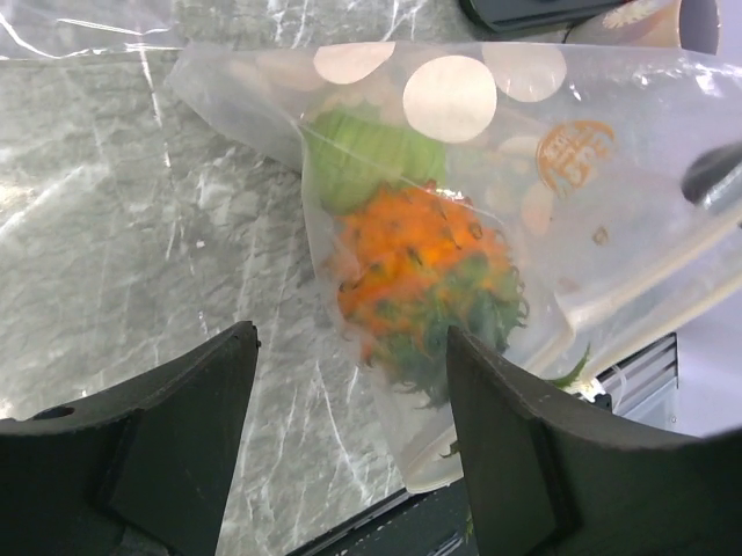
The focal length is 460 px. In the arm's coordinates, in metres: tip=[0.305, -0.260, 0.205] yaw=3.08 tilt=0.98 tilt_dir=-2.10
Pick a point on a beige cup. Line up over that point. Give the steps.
Beige cup: at (663, 23)
Going straight down, the gripper lands at: (203, 294)
Error right in the picture ≈ 0.362 m
Error up in the picture ≈ 0.237 m
Picture right, in the arm's axes = (cos(yaw), sin(yaw)) = (cos(3.08), sin(3.08)) = (-0.998, 0.062)
Picture up, in the arm's axes = (-sin(yaw), cos(yaw)) = (-0.062, -0.998)
Move = error right * picture right + error up * picture up = 0.362 * (-0.998, 0.062) + 0.237 * (-0.062, -0.998) = (-0.376, -0.214) m
Target = tip + move = (0.305, -0.260) + (-0.376, -0.214) = (-0.071, -0.474) m
Length of the move = sqrt((-0.376)^2 + (-0.214)^2) = 0.433 m
Lined up before the move (within 0.02 m)? 0.433 >= 0.02, so no
